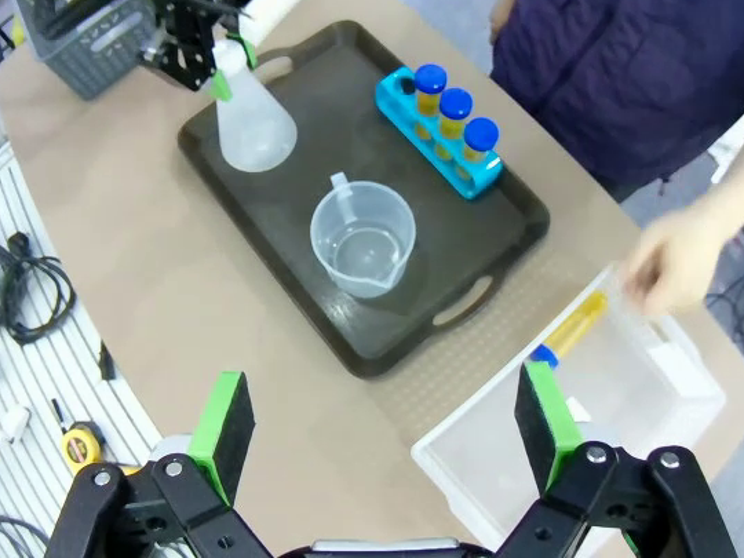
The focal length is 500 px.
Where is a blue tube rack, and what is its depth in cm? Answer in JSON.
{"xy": [396, 104], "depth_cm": 56.6}
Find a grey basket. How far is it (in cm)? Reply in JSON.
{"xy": [93, 55], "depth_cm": 57.4}
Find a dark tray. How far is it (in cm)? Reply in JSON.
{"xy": [469, 241], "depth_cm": 56.4}
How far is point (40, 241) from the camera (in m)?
0.714
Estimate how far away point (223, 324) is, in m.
0.542
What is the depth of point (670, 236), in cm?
38.7
